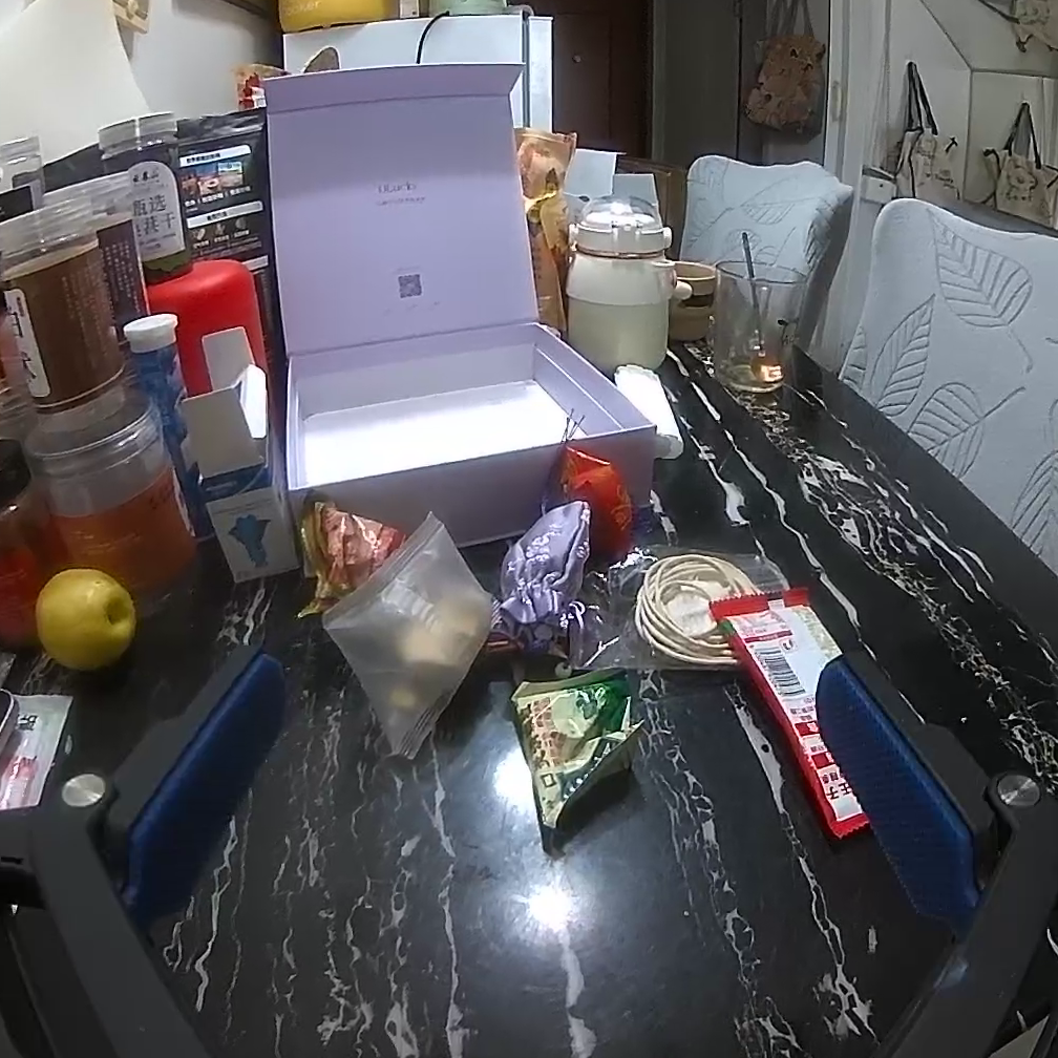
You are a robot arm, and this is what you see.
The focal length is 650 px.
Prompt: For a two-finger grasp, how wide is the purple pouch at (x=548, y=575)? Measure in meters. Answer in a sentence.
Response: A gripper closing on the purple pouch at (x=548, y=575) needs an opening of about 0.037m.

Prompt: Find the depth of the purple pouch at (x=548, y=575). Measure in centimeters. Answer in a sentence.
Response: In camera coordinates, the purple pouch at (x=548, y=575) has a depth of 27.9cm.

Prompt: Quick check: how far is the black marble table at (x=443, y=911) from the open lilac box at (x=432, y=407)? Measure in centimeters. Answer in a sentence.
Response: The vector from the black marble table at (x=443, y=911) to the open lilac box at (x=432, y=407) has a length of 40.8cm.

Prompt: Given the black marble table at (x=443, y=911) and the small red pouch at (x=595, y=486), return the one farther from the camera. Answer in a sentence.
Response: Ranking the black marble table at (x=443, y=911) and the small red pouch at (x=595, y=486) by depth, the farther comes out as the small red pouch.

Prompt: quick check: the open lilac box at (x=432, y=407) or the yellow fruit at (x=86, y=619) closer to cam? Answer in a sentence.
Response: Between the open lilac box at (x=432, y=407) and the yellow fruit at (x=86, y=619), the one more in the foreground is the yellow fruit.

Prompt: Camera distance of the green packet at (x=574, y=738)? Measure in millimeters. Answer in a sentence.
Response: The estimated depth of the green packet at (x=574, y=738) from the camera is 241mm.

